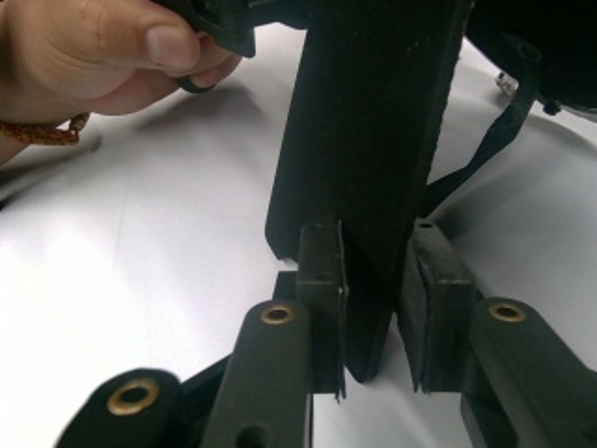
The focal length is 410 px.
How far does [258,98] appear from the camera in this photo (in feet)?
0.728

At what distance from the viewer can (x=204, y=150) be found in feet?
0.686

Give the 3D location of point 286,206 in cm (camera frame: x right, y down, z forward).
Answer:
(-0.4, -0.6, 13.3)

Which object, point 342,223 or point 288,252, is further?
point 288,252

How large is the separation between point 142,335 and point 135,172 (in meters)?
0.098

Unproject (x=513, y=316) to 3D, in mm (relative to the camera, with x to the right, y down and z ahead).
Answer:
(36, 15, 64)

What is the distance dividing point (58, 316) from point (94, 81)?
0.103 meters

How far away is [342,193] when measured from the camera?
3.89 inches

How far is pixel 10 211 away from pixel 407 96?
0.781ft

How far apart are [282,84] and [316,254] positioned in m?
0.162

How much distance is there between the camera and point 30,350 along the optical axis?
0.549 ft

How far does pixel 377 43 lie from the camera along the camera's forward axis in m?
0.090

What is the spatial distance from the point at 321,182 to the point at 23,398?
5.36 inches

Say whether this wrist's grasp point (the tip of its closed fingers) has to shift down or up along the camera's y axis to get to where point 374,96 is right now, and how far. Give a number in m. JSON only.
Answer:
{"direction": "up", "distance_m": 0.035}

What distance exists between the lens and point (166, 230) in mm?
182

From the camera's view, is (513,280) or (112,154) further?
(112,154)

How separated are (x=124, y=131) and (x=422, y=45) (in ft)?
0.698

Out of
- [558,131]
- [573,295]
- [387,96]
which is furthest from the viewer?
[558,131]

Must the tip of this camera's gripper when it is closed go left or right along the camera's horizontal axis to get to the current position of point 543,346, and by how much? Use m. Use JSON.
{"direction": "right", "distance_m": 0.018}

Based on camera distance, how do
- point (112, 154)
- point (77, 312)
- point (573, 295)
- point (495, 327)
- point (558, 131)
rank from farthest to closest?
1. point (112, 154)
2. point (77, 312)
3. point (558, 131)
4. point (573, 295)
5. point (495, 327)

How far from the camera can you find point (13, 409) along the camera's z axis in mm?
152

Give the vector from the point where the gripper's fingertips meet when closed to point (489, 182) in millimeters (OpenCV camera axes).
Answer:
(51, -22, 29)

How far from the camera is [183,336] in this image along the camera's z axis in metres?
0.145

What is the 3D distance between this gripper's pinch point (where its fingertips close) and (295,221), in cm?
2.5

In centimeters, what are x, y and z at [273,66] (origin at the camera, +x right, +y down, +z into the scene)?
(-1.4, -9.2, 23.8)

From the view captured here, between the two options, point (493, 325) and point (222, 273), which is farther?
point (222, 273)

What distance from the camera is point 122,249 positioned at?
184 mm
